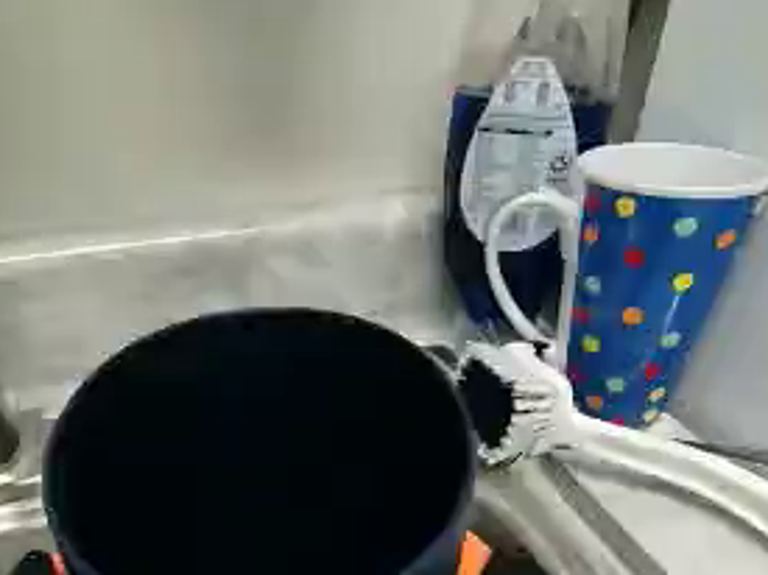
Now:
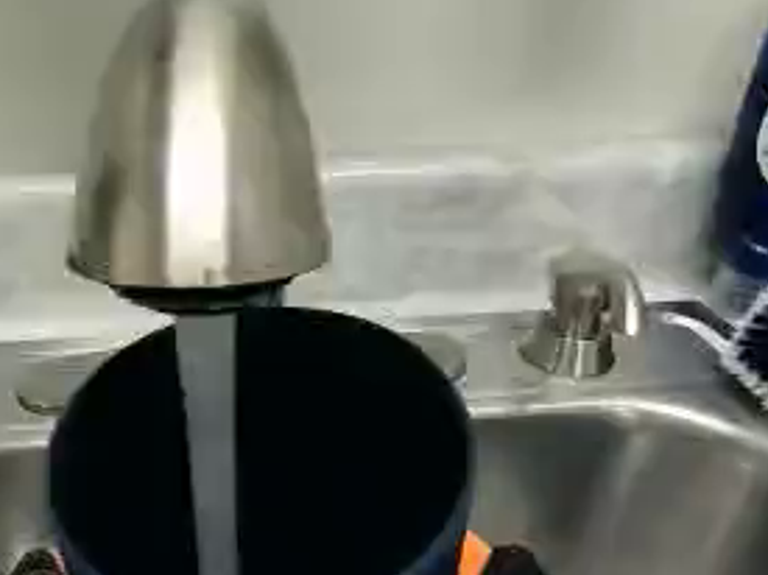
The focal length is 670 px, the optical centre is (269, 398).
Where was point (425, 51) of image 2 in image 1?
[133, 126]
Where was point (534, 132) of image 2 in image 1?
[261, 196]
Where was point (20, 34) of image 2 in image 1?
out of view
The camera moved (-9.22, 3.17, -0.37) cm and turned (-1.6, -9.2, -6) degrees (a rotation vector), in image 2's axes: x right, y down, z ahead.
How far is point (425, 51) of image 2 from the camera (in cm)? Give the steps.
In image 1: (133, 126)
Lens distortion: small
With the camera's turn undone = (133, 126) rotated by (1.6, 9.2, 6) degrees = (271, 101)
Shift in x = 271 - 425 = -154 px
Pixels from centre = 271 - 269 = 2 px
Depth = (focal length * move right - pixels from centre * move ahead) / shift = (670 * (-9.22) - 2 * (-0.37)) / (-154) = (-6177.4 - (-0.74)) / (-154) = -6176.66 / (-154) = 40.1 cm
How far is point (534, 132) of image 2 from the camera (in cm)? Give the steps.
In image 1: (261, 196)
Lens distortion: small
With the camera's turn undone = (261, 196) rotated by (1.6, 9.2, 6) degrees = (392, 178)
Shift in x = 392 - 534 = -142 px
Pixels from centre = 392 - 269 = 123 px
Depth = (focal length * move right - pixels from centre * move ahead) / shift = (670 * (-9.22) - 123 * (-0.37)) / (-142) = (-6177.4 - (-45.51)) / (-142) = -6131.89 / (-142) = 43.2 cm
